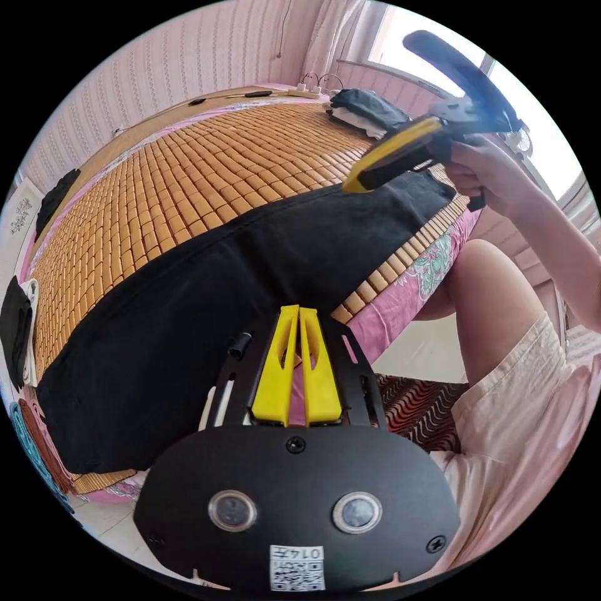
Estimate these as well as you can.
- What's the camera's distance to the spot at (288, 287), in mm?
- Approximately 186 mm.
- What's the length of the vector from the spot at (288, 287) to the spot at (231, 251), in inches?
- It comes to 3.0 in.
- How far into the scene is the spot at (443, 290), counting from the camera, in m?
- The camera is 0.349 m from the spot at (443, 290).
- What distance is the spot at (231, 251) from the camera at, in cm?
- Roughly 18.4 cm.
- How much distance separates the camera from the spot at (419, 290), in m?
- Looks like 0.240 m.
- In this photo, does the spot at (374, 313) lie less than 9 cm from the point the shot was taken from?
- No
